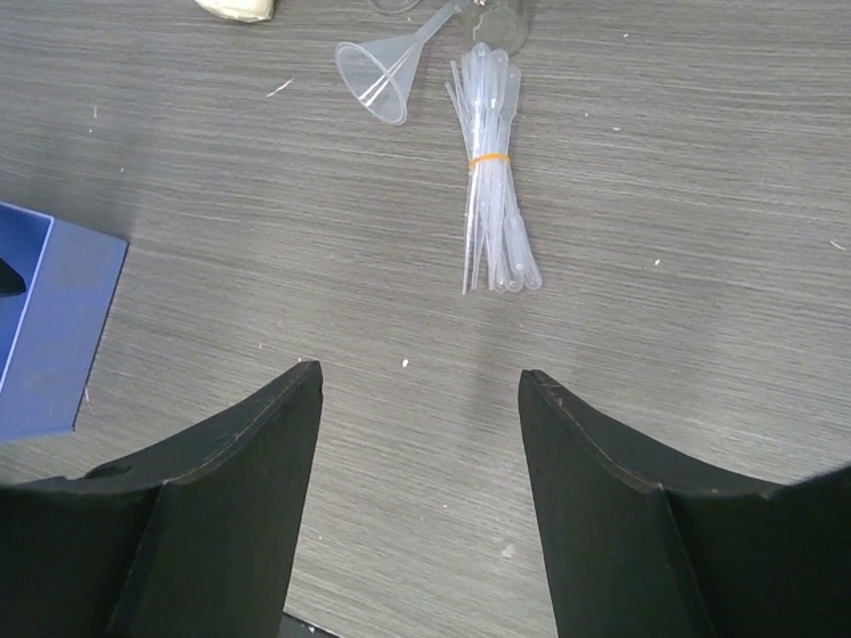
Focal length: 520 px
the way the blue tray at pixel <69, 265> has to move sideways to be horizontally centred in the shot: right.
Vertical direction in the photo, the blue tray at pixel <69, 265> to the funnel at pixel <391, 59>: up.
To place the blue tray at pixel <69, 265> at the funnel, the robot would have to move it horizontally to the right in the image.
